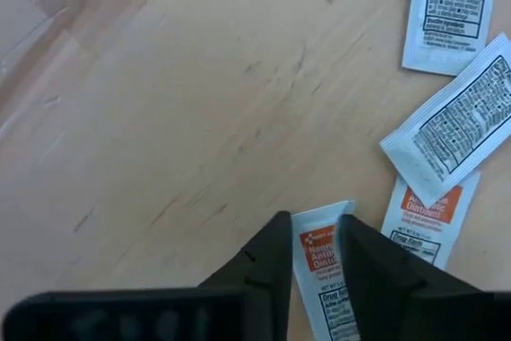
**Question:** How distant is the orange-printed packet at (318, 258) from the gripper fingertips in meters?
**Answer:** Approximately 0.012 metres.

